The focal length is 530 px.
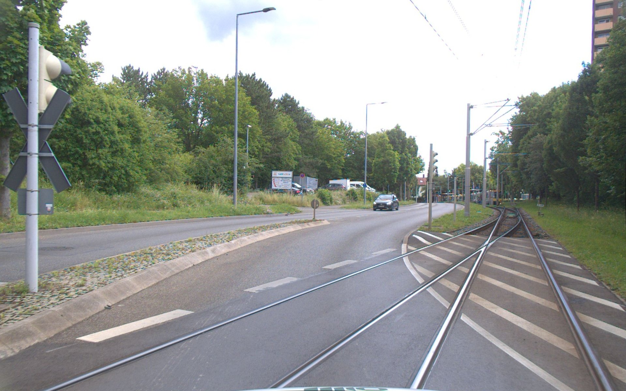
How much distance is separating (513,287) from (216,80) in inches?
2327

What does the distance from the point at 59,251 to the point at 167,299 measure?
19.0 feet

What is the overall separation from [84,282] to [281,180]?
44139 mm

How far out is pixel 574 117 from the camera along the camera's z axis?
1537 inches

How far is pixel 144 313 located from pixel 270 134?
67.0 metres

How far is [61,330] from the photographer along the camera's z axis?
5314mm

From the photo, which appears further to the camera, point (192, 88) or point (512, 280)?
point (192, 88)

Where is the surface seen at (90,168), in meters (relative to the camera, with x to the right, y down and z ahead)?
(-10.90, -1.08, 25.21)

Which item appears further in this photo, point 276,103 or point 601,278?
point 276,103

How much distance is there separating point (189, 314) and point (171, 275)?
8.54ft

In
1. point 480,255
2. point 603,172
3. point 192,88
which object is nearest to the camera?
point 480,255

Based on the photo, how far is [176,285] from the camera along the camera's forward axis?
26.0 ft

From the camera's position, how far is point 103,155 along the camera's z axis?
81.6 feet

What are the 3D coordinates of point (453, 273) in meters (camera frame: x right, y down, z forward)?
(2.67, 1.53, 10.40)

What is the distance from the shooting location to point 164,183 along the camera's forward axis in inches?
1259

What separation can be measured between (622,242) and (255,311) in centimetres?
1626

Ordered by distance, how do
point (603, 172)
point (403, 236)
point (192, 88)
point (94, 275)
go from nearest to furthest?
point (94, 275) < point (403, 236) < point (603, 172) < point (192, 88)

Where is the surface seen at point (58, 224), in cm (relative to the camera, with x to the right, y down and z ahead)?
(-763, 91, 1548)

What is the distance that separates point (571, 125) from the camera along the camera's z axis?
39.3 meters

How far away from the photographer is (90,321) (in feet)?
18.9

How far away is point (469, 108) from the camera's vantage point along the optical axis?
113 ft

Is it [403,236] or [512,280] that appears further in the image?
[403,236]

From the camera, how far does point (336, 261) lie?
11.6 meters
